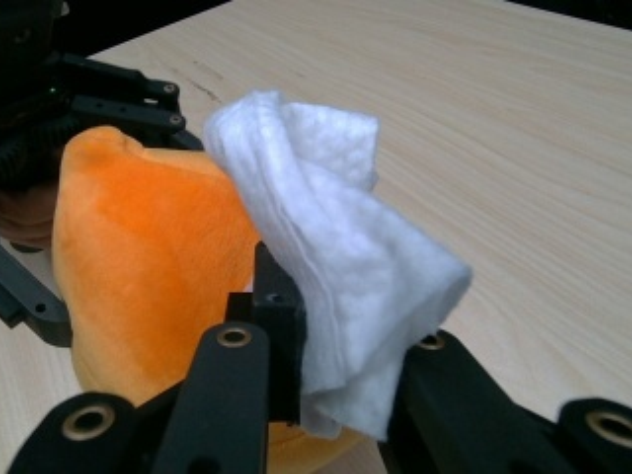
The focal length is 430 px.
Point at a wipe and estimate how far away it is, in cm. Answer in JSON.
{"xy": [384, 281], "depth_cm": 6.8}
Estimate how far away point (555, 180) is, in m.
0.276
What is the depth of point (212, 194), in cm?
11.1
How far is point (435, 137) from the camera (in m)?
0.320
